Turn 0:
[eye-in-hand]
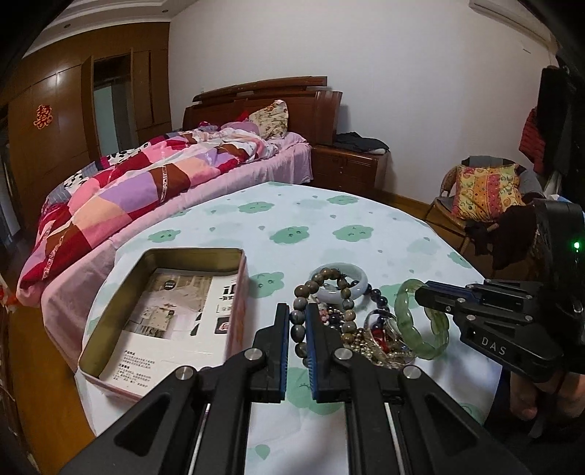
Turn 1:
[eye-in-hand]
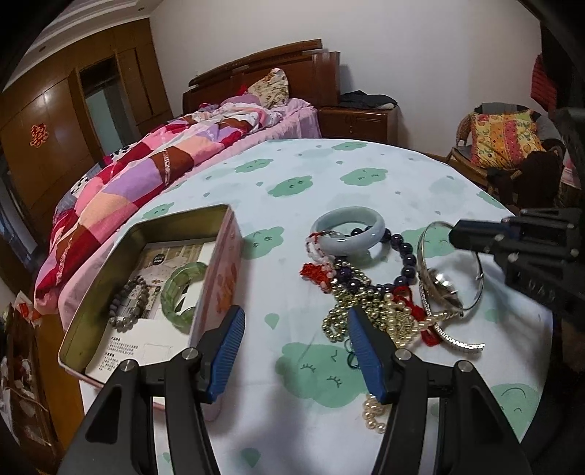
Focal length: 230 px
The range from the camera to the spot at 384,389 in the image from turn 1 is 6 centimeters.
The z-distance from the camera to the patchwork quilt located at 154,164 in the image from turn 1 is 79 centimeters.
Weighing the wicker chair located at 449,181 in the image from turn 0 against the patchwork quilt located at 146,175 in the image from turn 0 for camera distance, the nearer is the patchwork quilt.
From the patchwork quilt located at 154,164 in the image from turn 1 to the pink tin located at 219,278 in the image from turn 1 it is 93 centimeters.
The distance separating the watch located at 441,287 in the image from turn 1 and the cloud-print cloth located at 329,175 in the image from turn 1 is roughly 24 centimeters.
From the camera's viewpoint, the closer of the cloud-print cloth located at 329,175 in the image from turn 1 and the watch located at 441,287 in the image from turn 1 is the watch.
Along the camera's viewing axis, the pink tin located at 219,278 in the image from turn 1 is 17 centimeters out.
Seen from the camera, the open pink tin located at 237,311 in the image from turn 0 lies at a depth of 21 centimeters.
